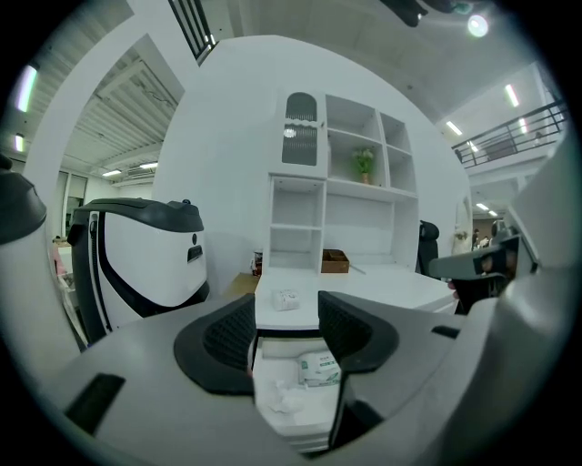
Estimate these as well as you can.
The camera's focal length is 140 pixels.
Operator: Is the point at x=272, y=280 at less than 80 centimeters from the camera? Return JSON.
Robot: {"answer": true}
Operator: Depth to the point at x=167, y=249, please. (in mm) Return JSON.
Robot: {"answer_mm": 395}
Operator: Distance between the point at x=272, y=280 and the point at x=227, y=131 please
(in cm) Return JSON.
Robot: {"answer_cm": 105.6}
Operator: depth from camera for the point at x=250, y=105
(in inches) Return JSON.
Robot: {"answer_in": 32.7}
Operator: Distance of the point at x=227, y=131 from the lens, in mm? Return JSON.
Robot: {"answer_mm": 830}
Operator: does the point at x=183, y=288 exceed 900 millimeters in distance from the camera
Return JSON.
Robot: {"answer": false}
